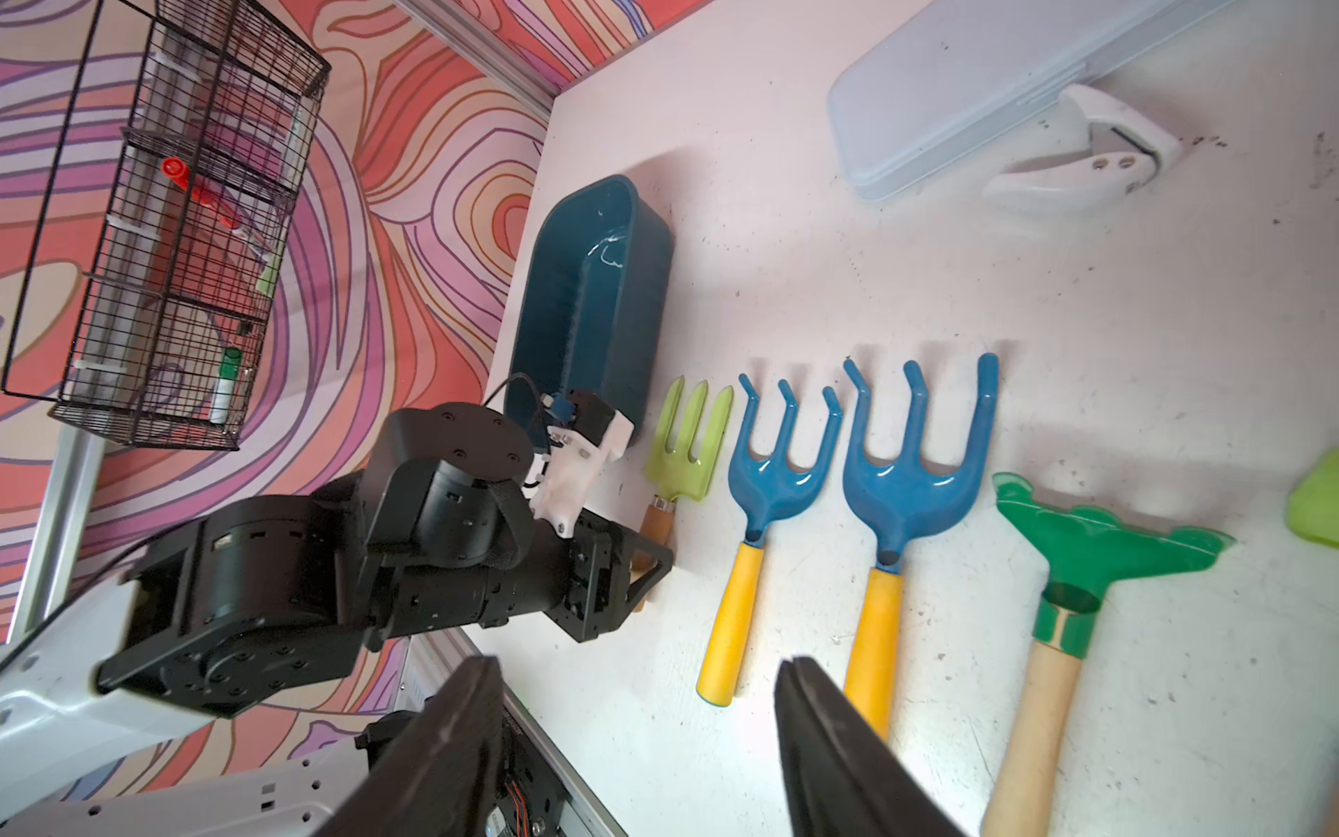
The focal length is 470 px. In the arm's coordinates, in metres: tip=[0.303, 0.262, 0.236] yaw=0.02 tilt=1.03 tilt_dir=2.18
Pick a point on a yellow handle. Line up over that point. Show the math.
Yellow handle: at (718, 678)
Spot straight below the gripper: (935, 626)
Error right in the image: about -0.133 m
Error up in the image: about -0.036 m
Image right, in the arm's axes = (cos(yaw), sin(yaw)) = (cos(0.02), sin(0.02)) = (1.000, 0.020)
Image up, in the arm's axes = (-sin(yaw), cos(yaw)) = (-0.020, 1.000)
Move = error right * image right + error up * image up = -0.133 * (1.000, 0.020) + (-0.036) * (-0.020, 1.000) = (-0.132, -0.039) m
New position = tip + move = (0.303, 0.262) + (-0.132, -0.039) = (0.171, 0.223) m
Distance to move = sqrt((-0.132)^2 + (-0.039)^2) = 0.138 m
Lined up already (within 0.02 m)? 0.138 >= 0.02, so no
